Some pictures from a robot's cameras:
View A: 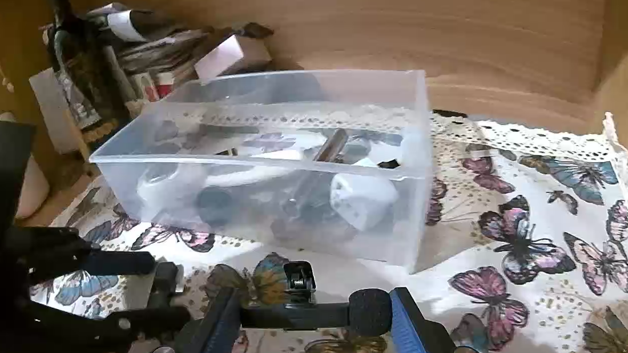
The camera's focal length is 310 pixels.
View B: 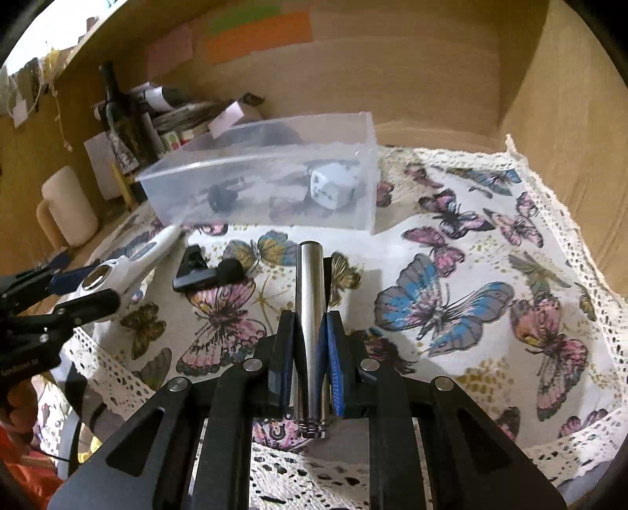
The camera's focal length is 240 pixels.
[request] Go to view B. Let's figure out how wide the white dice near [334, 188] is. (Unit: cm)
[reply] Roughly 3.6 centimeters.
